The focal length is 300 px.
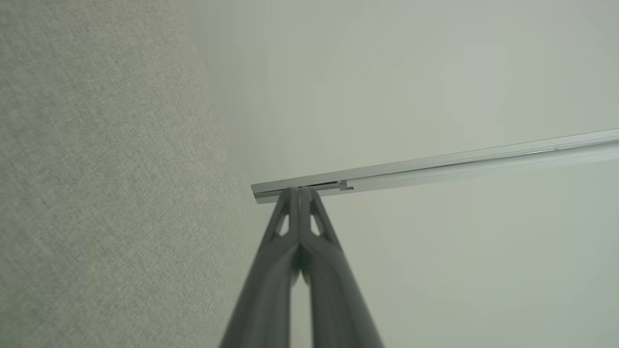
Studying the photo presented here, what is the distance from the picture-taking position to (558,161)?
26.85 inches

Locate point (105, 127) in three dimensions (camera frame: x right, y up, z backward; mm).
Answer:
(-131, 30, -189)

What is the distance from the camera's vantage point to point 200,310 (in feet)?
0.838

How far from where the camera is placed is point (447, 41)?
600 millimetres

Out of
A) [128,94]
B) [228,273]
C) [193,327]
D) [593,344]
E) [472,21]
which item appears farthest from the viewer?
[593,344]

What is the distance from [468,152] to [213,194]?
23.97 inches

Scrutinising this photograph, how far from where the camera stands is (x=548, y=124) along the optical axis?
0.650 meters

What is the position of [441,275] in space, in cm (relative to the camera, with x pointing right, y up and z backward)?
(38.0, -29.2, -85.7)

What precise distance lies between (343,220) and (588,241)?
63.9 cm

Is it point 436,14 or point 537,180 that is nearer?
point 436,14

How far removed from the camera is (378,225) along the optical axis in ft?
2.643

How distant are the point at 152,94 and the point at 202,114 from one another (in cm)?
8.3

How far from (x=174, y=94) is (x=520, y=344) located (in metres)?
1.214

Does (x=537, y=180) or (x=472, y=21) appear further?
(x=537, y=180)

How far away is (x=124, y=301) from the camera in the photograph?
181 millimetres

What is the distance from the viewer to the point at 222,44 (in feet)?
2.110

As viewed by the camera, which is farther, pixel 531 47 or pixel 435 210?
pixel 435 210

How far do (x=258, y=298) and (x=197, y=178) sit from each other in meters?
0.246

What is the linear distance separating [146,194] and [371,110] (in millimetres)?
550

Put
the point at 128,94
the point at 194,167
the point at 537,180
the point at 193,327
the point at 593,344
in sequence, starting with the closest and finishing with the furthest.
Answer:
the point at 128,94, the point at 193,327, the point at 194,167, the point at 537,180, the point at 593,344

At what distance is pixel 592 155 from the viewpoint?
0.663 meters

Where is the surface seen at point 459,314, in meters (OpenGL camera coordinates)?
(0.464, -0.436, -0.913)

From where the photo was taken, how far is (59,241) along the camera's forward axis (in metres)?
0.148
